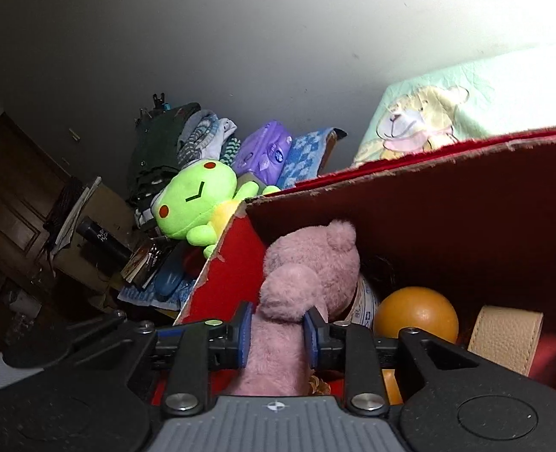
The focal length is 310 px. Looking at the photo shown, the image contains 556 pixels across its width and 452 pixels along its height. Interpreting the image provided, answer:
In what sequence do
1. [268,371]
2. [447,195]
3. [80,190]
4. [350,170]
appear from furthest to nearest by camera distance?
[80,190] > [350,170] > [447,195] > [268,371]

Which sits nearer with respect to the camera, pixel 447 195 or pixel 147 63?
pixel 447 195

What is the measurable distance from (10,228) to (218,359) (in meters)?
2.546

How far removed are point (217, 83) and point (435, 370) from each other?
76.3 centimetres

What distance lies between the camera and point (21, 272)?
176.4 cm

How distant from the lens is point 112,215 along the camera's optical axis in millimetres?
1024

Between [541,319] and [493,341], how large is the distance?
0.033 metres

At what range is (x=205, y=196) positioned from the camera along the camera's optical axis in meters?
0.430

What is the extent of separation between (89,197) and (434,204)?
1.143 metres

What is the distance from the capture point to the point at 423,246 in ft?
0.596

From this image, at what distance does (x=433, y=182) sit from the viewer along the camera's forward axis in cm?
14.6

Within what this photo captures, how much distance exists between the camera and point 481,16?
32.1 cm

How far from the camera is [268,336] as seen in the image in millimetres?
118

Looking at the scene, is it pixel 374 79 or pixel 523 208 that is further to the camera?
pixel 374 79

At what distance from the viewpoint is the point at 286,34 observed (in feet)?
1.700

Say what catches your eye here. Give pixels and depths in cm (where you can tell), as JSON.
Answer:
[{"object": "pink bear", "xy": [310, 269]}, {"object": "red box", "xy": [447, 176], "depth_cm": 13.9}, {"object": "green plush frog", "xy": [195, 201], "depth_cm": 42.8}, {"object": "purple packet", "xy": [261, 152], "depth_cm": 54.3}]

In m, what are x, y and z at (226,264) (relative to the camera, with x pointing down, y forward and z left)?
(0.027, 0.222, 0.036)

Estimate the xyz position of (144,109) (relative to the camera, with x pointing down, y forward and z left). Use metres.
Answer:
(-0.374, 0.913, 0.430)
